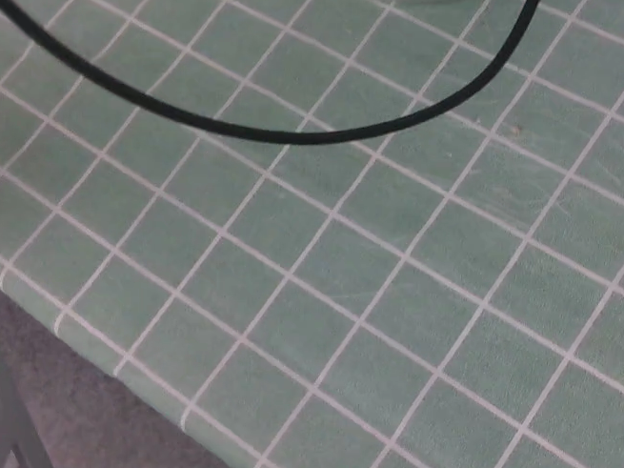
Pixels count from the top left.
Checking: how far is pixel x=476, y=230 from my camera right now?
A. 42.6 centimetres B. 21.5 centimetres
A
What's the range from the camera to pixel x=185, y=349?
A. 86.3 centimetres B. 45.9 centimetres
B
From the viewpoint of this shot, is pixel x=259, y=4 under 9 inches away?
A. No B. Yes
A
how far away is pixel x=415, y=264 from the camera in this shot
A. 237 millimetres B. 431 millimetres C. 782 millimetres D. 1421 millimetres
B
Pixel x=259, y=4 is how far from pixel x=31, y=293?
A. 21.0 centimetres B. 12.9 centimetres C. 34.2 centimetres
A
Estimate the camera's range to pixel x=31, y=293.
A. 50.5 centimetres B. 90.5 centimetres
A
